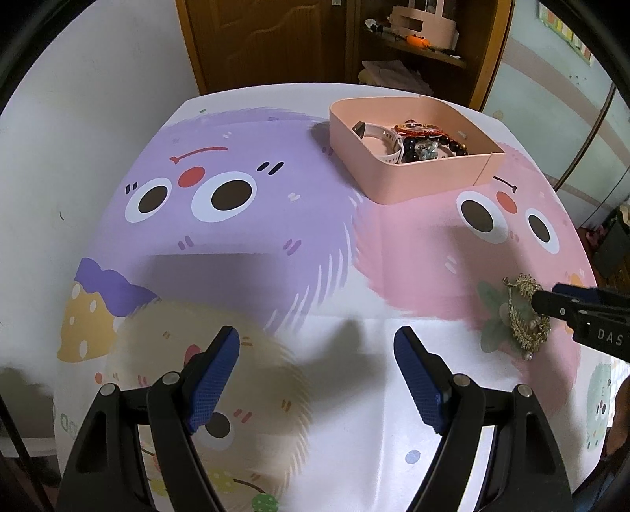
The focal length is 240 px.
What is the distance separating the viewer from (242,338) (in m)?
0.151

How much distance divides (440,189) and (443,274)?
9.4cm

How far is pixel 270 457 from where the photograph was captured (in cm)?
11.4

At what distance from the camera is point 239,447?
11.6 cm

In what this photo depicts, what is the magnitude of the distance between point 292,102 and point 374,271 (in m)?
0.295

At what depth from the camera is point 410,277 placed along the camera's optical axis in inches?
6.73

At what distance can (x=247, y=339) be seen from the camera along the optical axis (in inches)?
5.96

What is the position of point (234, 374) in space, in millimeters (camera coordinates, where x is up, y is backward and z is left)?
(-69, -140, 51)

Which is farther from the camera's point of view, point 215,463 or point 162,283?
point 162,283

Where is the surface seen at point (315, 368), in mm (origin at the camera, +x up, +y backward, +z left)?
(-63, -142, -2)

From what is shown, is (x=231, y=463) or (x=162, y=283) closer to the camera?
(x=231, y=463)

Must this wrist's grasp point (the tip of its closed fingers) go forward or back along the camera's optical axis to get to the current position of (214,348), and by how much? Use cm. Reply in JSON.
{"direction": "back", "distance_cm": 4.0}

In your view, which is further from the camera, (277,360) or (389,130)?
(389,130)

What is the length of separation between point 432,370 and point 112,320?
23.3cm

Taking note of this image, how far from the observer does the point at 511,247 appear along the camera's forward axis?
0.606 feet

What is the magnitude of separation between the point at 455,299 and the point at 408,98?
0.249 m

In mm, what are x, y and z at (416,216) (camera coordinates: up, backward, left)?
(45, -199, -92)

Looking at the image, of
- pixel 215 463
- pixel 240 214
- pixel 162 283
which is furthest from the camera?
pixel 240 214

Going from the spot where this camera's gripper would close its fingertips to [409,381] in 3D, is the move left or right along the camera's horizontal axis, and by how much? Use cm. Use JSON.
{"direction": "right", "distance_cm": 4.2}

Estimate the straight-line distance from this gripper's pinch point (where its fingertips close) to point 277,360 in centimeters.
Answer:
3.6

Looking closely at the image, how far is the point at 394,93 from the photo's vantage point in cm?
32.9

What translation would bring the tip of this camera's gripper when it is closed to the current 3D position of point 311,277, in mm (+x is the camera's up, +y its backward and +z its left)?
(28, -42, 1)

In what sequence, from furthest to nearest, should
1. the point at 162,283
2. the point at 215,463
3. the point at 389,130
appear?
the point at 389,130 → the point at 162,283 → the point at 215,463

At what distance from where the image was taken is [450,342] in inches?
5.76

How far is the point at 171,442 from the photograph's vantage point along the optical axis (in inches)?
1.72

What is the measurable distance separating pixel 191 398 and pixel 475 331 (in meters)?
0.183

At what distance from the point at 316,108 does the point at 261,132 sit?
94 mm
